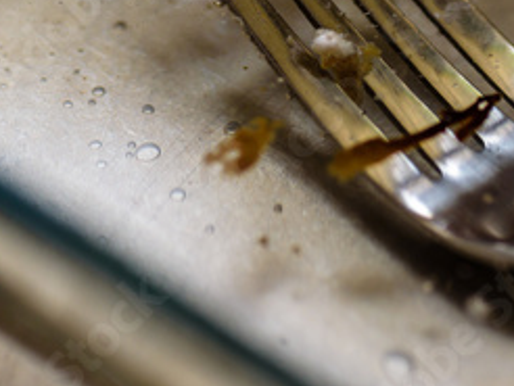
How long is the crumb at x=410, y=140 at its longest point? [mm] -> 18
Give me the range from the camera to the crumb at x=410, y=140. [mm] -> 138
